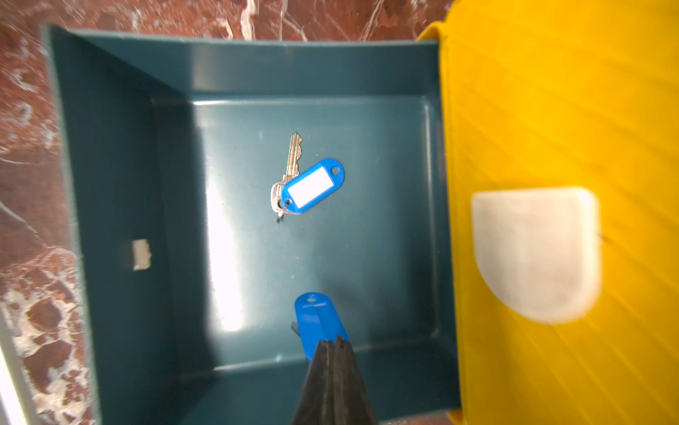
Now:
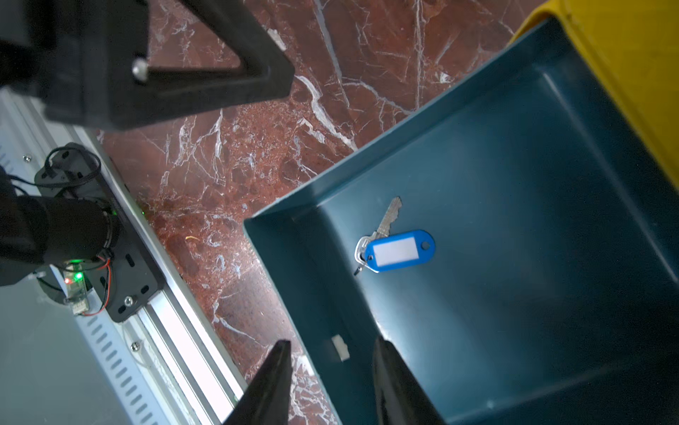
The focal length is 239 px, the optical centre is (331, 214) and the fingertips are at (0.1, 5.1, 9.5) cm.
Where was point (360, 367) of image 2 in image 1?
[162, 289]
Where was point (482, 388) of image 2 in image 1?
[278, 343]
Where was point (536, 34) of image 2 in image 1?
[430, 53]
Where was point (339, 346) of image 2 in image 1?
[139, 252]
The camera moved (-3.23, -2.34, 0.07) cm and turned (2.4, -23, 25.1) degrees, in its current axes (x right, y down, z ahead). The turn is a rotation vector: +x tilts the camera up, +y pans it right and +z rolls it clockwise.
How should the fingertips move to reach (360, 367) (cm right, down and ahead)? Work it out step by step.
Same point in image 1: (162, 289)
Lens distortion: small
Without the rotation = (162, 289) rotated by (-2.4, 23, -25.1) degrees = (316, 326)
Shift in x = 316 - 360 = -44 px
Pixels from centre = 316 - 331 = -15 px
Depth = (focal length · move right - pixels from centre · move ahead) / shift = (239 · (-3.23) - (-15) · 0.07) / (-44) = (-771.97 - (-1.05)) / (-44) = -770.92 / (-44) = 17.5 cm
Right of the camera ≈ 2.2 cm
Down from the camera ≈ 10.4 cm
From the fingertips = (right, down, depth) - fingertips = (2.2, 10.4, 17.5) - (0.1, 5.1, 9.5) = (2.1, 5.3, 8.0) cm
Between the fingers? no
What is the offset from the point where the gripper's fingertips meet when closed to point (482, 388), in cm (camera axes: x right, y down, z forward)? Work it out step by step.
Same point in image 1: (278, 343)
Lens distortion: small, but non-square pixels can throw off triangulation
Estimated depth ≈ 16.0 cm
Right of the camera ≈ 10.2 cm
Down from the camera ≈ 10.9 cm
From the fingertips = (right, down, depth) - fingertips = (10.2, 10.9, 16.0) - (0.1, 5.1, 9.5) = (10.1, 5.8, 6.5) cm
Between the fingers? no
